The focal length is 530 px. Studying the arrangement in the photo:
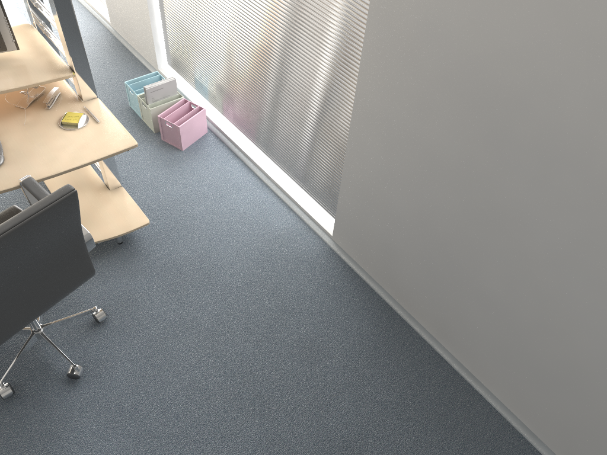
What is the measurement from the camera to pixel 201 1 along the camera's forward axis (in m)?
3.08

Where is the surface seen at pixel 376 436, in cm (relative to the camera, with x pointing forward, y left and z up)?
(227, -32, -90)

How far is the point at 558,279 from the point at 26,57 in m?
2.45

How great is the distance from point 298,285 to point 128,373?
0.93m

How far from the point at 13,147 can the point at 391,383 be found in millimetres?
1975

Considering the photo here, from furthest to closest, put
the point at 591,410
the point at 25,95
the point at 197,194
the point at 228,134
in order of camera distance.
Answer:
1. the point at 228,134
2. the point at 197,194
3. the point at 25,95
4. the point at 591,410

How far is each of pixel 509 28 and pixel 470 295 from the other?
1108 mm

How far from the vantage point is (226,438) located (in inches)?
87.5

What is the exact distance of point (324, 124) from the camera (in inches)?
104

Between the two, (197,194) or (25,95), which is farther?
(197,194)

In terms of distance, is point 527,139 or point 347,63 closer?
point 527,139

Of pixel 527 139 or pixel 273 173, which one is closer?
pixel 527 139

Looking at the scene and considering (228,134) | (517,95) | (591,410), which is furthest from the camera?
(228,134)

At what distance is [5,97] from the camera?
2482mm

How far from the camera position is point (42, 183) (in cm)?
313

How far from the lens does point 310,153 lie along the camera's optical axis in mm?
2862

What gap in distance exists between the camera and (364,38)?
204 centimetres

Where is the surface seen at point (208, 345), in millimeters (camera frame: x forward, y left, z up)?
(2505, 453, -561)

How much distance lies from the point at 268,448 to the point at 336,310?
762 mm

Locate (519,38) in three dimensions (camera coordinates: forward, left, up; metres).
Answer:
(1.53, -0.63, 0.55)

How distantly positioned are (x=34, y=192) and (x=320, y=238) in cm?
150

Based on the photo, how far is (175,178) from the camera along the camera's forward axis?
3237 mm

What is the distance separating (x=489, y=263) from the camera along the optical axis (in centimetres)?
204
